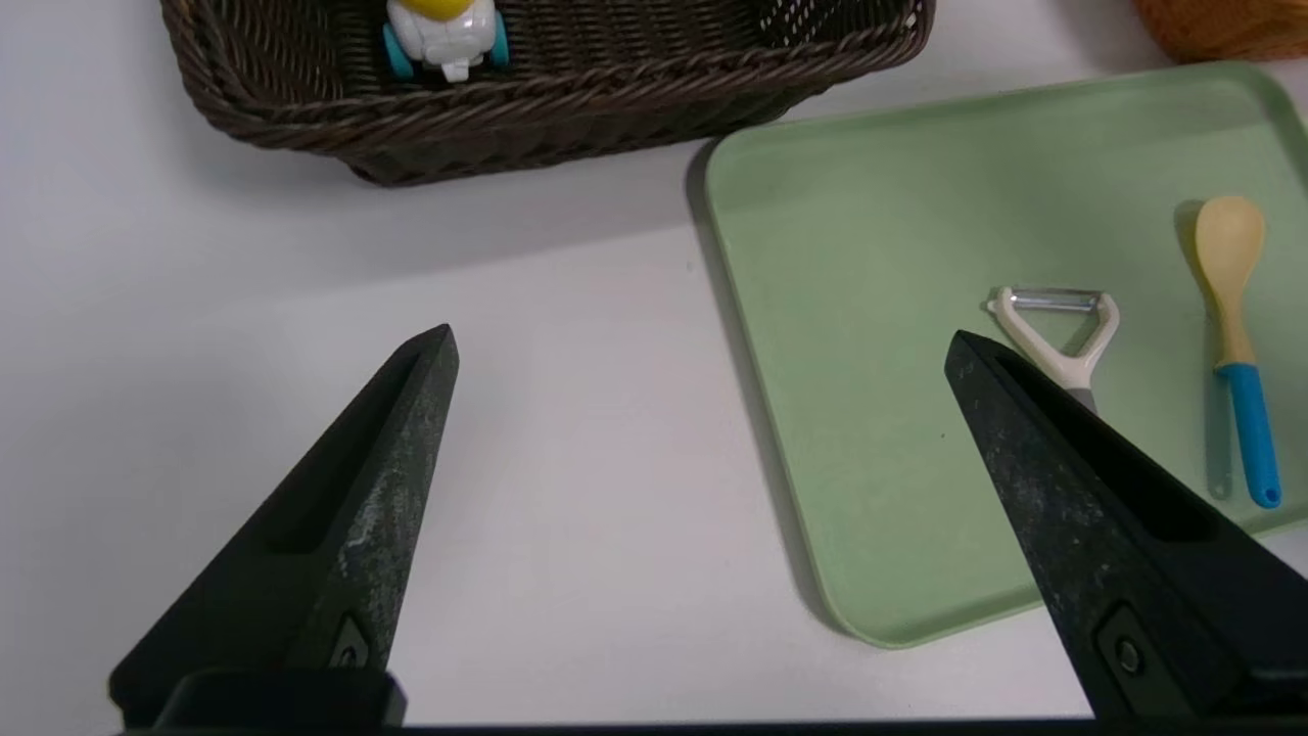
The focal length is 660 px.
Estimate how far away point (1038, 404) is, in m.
0.101
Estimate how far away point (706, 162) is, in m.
0.363
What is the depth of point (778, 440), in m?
0.317
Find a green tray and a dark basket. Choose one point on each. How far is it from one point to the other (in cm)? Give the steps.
Green tray: at (901, 211), depth ≈ 36.6 cm
Dark basket: at (638, 73), depth ≈ 25.4 cm
Gap across the image ≈ 14.7 cm
Depth gap = 36.6 - 25.4 = 11.2 cm
Distance = sqrt(gap across the image^2 + depth gap^2) = sqrt(14.7^2 + 11.2^2) = 18.5 cm
